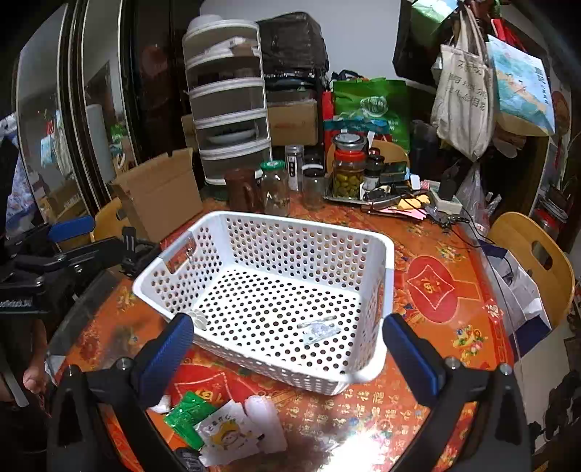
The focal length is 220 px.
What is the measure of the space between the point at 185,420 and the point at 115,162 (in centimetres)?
215.1

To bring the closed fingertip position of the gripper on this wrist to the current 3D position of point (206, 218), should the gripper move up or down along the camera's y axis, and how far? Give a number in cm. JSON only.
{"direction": "up", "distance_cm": 9.2}

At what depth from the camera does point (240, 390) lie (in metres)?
0.26

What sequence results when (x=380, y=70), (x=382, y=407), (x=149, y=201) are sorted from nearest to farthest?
(x=382, y=407), (x=149, y=201), (x=380, y=70)

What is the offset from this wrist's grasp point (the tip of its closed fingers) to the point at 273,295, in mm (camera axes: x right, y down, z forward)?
(-27, 41, 245)

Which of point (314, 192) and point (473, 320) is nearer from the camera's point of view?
point (473, 320)

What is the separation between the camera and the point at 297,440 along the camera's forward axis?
19.6 cm

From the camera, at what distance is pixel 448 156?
85.0cm

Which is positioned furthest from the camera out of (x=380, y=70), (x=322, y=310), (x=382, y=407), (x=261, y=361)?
(x=380, y=70)

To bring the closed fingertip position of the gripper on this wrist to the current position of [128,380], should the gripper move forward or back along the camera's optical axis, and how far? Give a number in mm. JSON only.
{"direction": "back", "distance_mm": 74}

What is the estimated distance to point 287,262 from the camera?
15.50 inches

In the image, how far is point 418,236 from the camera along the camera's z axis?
491mm

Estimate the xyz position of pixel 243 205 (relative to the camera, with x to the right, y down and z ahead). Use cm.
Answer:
(-12.7, -12.2, 60.7)

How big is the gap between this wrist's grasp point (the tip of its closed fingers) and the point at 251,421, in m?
0.18

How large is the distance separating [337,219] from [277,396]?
445mm

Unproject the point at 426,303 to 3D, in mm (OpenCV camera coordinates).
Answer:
(247, 98, 338)

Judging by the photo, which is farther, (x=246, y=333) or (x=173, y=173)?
(x=173, y=173)

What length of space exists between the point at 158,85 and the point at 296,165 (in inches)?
40.19

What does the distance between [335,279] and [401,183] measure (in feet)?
1.37

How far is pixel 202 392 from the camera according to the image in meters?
0.25

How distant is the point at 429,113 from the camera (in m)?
0.90

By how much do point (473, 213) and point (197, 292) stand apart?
0.93m

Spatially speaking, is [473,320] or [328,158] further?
[328,158]

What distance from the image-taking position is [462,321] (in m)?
0.29

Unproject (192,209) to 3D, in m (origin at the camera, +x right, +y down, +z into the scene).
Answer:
(-0.293, -0.122, 0.626)

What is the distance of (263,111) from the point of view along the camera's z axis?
0.58 meters

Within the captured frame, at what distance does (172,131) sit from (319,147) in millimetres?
854
